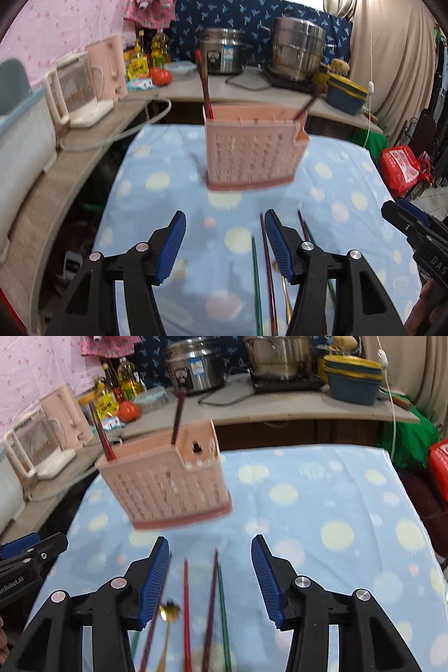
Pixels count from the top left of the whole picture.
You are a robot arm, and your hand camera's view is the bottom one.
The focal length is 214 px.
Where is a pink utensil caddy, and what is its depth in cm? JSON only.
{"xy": [171, 485], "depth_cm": 31.1}
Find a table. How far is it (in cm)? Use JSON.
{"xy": [329, 499], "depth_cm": 32.1}
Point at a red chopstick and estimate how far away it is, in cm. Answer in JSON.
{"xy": [104, 442], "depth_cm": 32.0}
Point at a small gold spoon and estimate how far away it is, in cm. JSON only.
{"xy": [168, 616], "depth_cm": 23.3}
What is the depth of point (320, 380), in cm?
65.0
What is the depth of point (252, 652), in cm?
18.2
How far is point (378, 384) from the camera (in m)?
0.455
